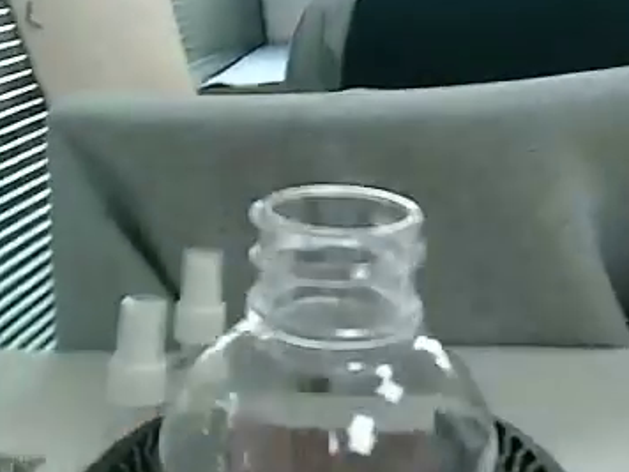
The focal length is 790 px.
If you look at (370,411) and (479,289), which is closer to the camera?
(370,411)

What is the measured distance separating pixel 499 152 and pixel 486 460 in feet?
1.271

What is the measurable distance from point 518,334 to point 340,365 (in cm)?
43.7

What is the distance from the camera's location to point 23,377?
1.854ft

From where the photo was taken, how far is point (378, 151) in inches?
19.33

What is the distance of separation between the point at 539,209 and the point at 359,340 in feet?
1.320

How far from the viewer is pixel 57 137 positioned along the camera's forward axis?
1.728 ft

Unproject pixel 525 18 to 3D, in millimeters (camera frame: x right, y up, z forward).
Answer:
(150, 154, 575)

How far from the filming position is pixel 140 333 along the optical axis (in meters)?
0.310

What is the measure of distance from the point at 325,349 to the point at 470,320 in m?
0.434

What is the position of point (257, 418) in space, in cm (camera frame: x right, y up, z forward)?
(-0.8, -2.4, 10.3)

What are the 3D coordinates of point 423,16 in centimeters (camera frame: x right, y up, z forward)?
(7.9, 15.8, 58.8)

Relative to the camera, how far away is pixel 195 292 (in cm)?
34.8

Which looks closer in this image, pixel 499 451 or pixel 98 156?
pixel 499 451

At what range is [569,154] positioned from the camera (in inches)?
18.36

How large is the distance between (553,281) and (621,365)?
65 millimetres

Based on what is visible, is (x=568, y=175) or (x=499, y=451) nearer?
(x=499, y=451)

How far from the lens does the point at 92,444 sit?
476 mm

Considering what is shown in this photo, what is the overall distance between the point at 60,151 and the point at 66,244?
71mm

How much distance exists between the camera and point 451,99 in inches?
18.51

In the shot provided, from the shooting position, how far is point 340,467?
0.099 m
